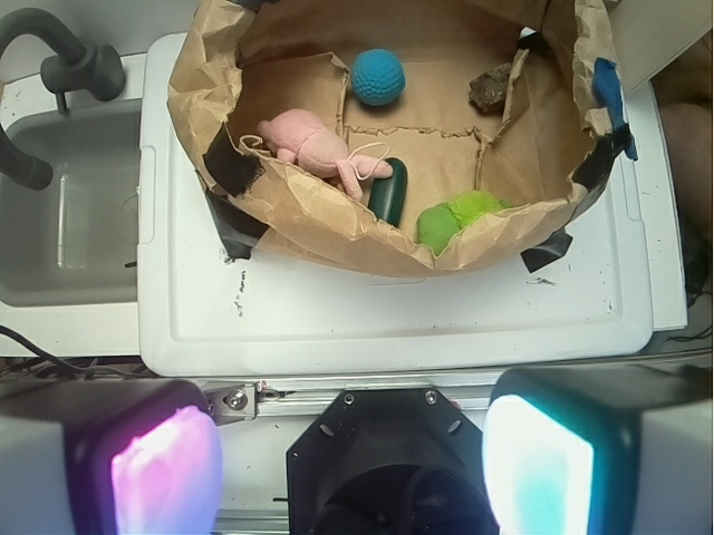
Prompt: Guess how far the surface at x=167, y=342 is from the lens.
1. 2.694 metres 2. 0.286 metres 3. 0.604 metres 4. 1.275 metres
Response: 2. 0.286 metres

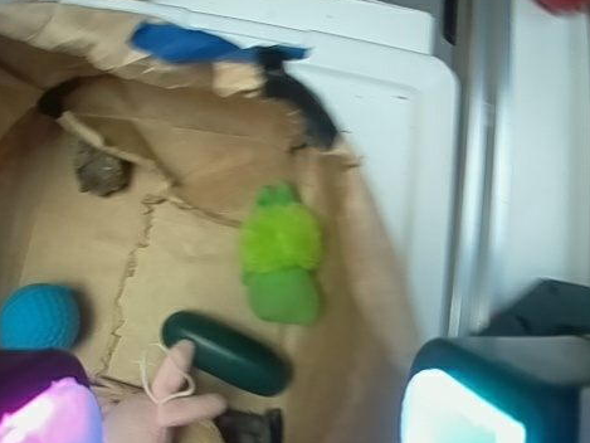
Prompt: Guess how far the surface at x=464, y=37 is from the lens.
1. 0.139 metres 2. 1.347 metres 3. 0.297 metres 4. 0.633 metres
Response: 3. 0.297 metres

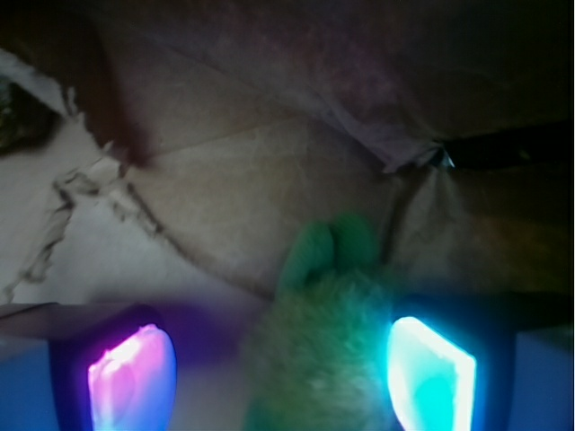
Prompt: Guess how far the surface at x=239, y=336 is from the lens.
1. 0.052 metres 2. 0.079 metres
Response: 2. 0.079 metres

